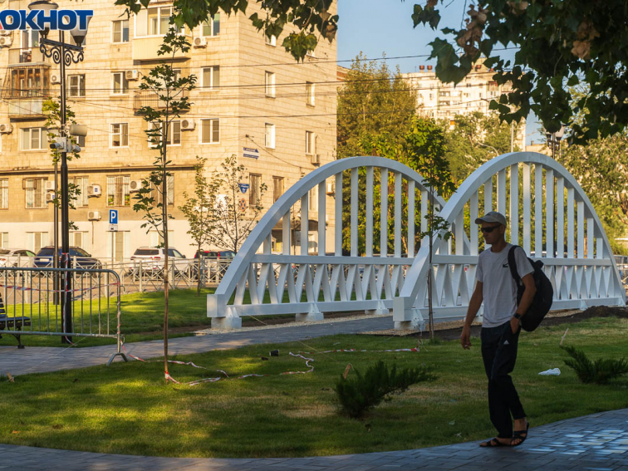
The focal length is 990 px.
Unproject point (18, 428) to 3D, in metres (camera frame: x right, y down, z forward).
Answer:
(-2.63, 1.71, 8.76)

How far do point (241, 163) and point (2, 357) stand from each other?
134ft

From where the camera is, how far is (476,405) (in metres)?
10.1

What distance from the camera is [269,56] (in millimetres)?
58046

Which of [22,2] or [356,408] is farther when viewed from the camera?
[22,2]

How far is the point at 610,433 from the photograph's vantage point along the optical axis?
8408 mm

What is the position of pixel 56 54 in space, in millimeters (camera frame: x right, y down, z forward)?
(-5817, -4084, 22211)

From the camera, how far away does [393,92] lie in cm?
7354

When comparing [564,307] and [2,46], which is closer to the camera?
[564,307]

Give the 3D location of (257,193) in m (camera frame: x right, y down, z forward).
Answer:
(-3.27, -2.47, 57.54)

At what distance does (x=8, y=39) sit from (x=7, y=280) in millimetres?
50377

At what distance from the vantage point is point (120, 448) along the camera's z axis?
7.83 m

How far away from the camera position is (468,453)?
24.9ft

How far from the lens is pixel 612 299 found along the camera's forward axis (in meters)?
31.9

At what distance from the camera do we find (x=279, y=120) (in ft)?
194

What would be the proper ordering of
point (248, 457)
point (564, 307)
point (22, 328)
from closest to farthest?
point (248, 457) → point (22, 328) → point (564, 307)

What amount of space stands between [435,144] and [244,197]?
37042 millimetres

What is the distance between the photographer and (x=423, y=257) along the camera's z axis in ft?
70.8

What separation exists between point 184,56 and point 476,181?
3618 cm

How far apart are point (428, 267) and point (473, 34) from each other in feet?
49.6

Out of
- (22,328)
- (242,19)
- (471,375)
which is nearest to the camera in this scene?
(471,375)

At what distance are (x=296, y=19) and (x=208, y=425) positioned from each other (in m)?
4.52

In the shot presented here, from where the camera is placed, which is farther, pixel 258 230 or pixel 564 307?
pixel 564 307
